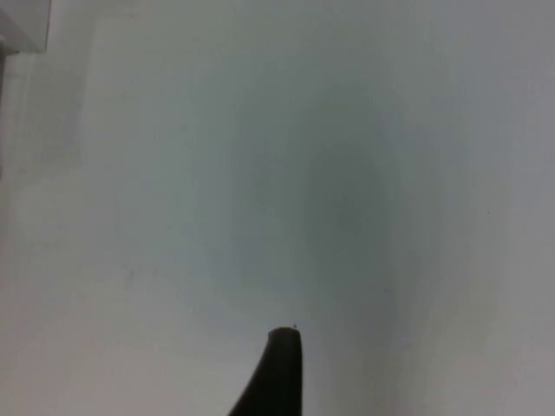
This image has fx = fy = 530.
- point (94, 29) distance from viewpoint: 0.388 meters.
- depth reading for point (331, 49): 0.382 meters.
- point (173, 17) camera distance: 0.389 meters.
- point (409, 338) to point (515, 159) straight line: 0.143 meters.
